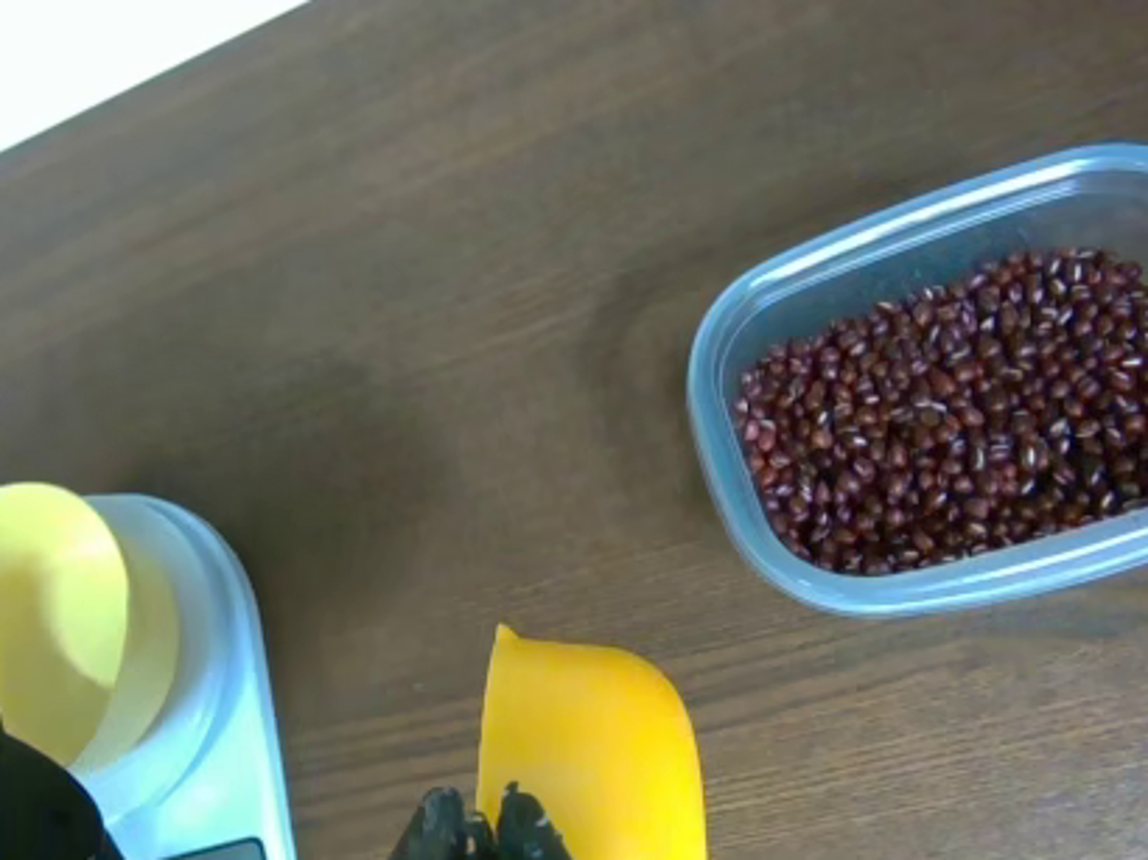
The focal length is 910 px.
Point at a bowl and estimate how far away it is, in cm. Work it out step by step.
Position in the image: (1124, 197)
Endpoints: (949, 187), (1080, 581)
Size in pixels = √((1080 - 949)² + (581 - 187)²) = 415 px
True size ≈ 12.3 cm
Distance = focal length × true size / size in pixels = 910 × 12.3 / 415 = 27.0 cm
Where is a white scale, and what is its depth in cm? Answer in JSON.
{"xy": [191, 796], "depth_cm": 35.7}
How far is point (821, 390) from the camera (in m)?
0.301
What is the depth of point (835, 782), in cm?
30.7
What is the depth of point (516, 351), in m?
0.393
